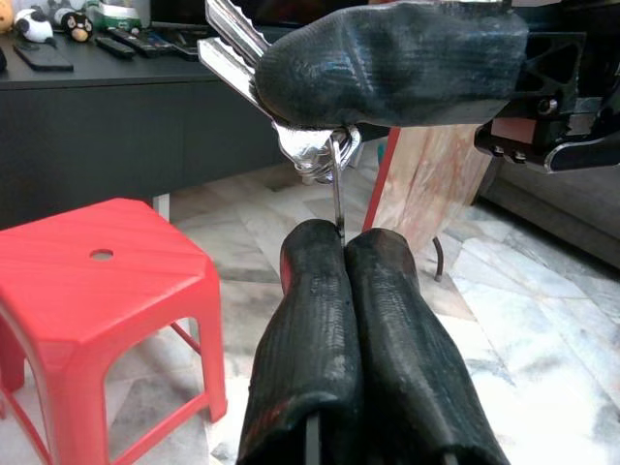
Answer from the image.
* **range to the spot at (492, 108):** 0.106 m
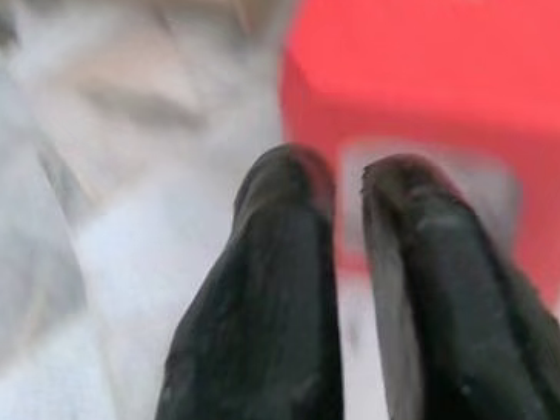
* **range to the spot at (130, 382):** 0.851 m
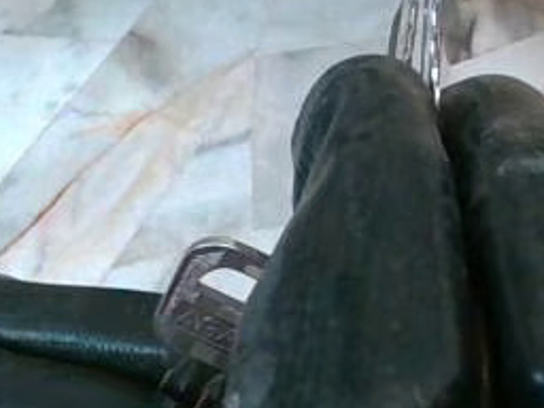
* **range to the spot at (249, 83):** 1.417 m
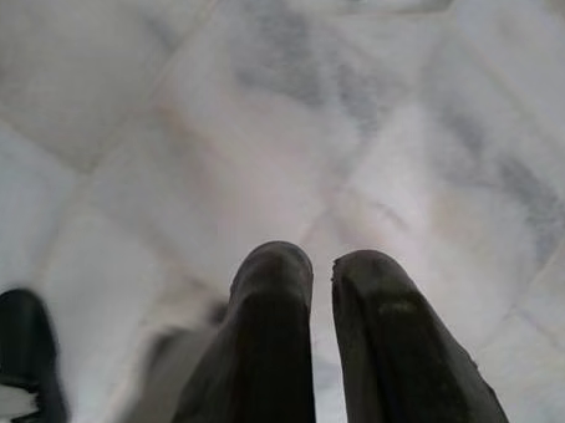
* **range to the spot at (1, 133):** 0.633 m
